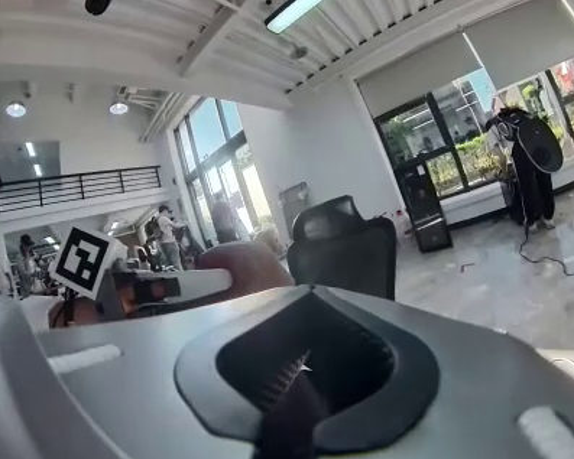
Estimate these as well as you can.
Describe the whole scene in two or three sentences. A grey device with a dark, roughly diamond-shaped opening fills the foreground, with a black-and-white square marker off to its left. Behind it is a bright, white-walled room with large windows, a black office chair and a railed upper level. A few people are standing in the background.
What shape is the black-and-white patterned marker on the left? Square
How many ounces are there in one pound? There are 16 ounces in one pound.
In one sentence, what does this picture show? It shows a close view of a grey device with a dark opening, in a bright indoor space with an office chair, big windows and people in the background.
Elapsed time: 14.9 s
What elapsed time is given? The elapsed time given is 14.9 s.
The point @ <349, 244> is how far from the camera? It's roughly 0.89 m from the lens.
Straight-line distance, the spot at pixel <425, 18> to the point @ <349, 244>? It's about 3.27 m.
